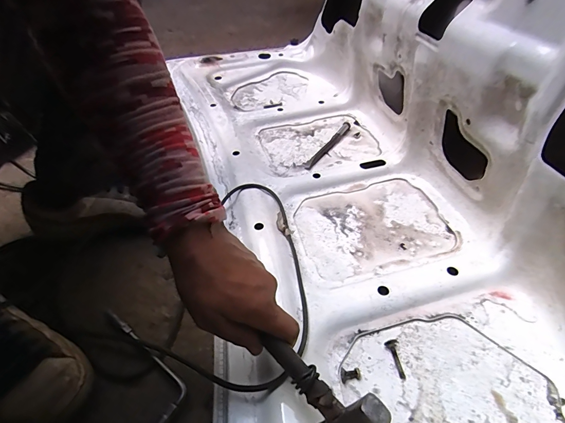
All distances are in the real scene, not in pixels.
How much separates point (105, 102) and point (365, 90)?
24.01 inches

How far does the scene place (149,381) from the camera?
1.254ft

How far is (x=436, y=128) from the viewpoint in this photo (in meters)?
0.536

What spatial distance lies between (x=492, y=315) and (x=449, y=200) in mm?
200

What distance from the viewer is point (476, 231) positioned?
1.618 feet

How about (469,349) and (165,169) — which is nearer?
(165,169)

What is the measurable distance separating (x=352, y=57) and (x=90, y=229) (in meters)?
0.631

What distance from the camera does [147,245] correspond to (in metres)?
0.526

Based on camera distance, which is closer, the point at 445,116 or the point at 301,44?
the point at 445,116

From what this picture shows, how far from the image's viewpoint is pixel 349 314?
0.407m

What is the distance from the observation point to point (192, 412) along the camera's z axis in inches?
14.23

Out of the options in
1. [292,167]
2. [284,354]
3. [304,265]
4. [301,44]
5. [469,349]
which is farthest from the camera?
[301,44]

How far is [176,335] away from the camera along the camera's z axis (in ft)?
1.379

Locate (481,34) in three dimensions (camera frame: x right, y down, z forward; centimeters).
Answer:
(24.4, -21.8, 40.8)

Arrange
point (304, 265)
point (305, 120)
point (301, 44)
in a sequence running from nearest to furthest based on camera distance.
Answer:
1. point (304, 265)
2. point (305, 120)
3. point (301, 44)

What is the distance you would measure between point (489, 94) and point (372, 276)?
271mm

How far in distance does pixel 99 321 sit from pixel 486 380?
467mm

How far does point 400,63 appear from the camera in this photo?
22.83 inches

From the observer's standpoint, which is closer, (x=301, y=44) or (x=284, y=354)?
(x=284, y=354)

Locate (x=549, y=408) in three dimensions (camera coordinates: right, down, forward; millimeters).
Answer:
(268, 198, 334)

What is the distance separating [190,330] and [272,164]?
1.170 feet

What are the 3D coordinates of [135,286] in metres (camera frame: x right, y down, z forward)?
(-0.209, 0.107, 0.475)

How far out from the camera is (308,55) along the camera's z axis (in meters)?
0.936
